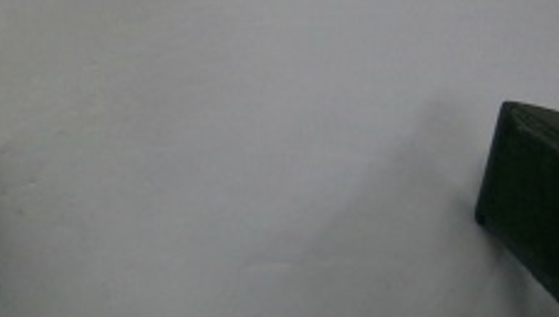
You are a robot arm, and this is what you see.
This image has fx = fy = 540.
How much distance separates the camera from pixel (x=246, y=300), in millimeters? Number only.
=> 94
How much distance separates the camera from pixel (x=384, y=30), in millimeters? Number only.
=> 121
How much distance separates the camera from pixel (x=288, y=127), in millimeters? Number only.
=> 108
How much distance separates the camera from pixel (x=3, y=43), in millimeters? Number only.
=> 104
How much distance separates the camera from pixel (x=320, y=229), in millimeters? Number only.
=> 101
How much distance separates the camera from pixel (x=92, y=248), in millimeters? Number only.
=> 92
